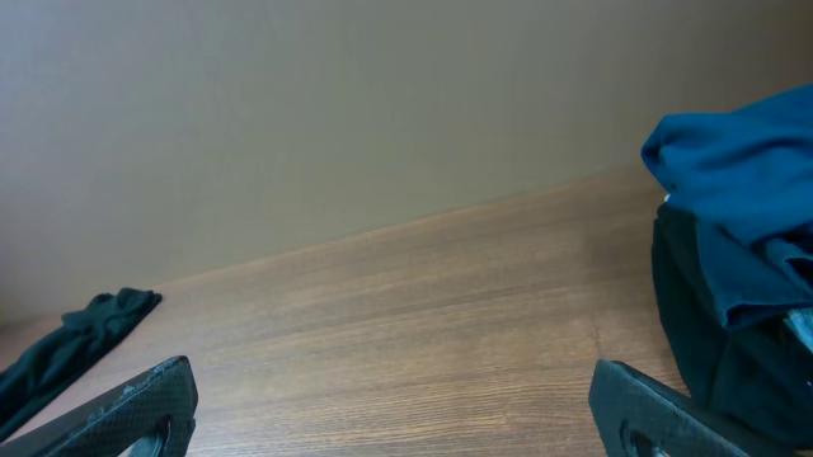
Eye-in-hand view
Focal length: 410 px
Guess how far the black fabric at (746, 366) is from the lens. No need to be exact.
243 millimeters
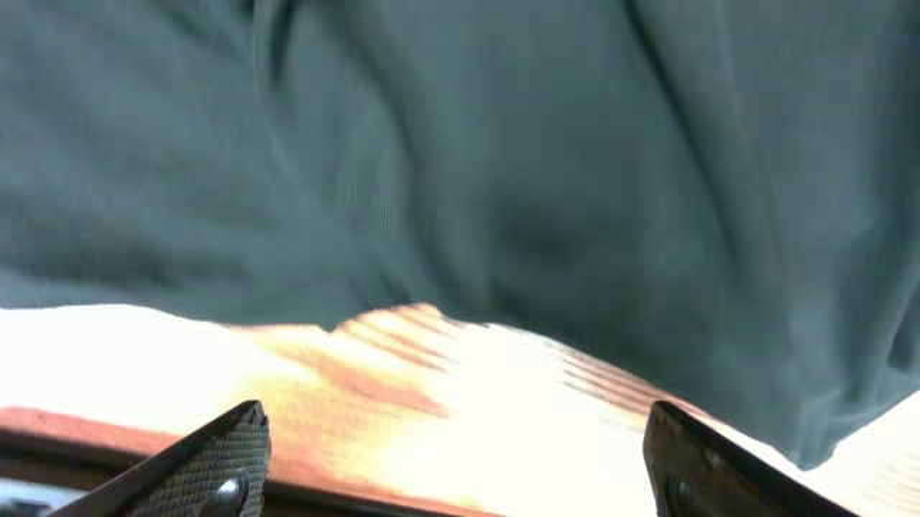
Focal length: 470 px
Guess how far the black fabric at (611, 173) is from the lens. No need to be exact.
203 millimeters
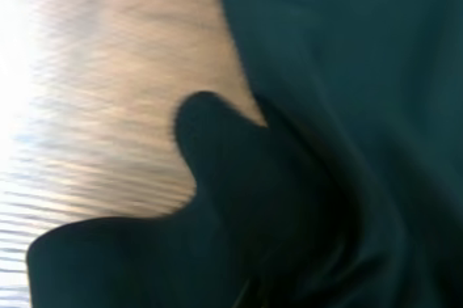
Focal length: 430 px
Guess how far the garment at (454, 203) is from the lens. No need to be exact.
164 millimeters
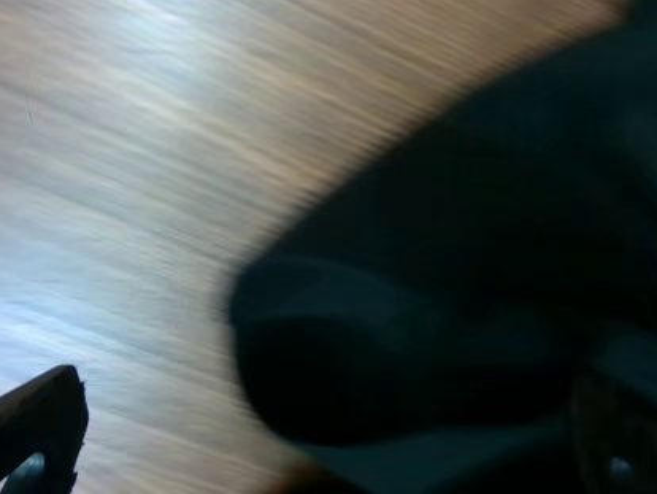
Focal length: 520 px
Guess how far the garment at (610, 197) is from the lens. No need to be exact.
170 millimeters
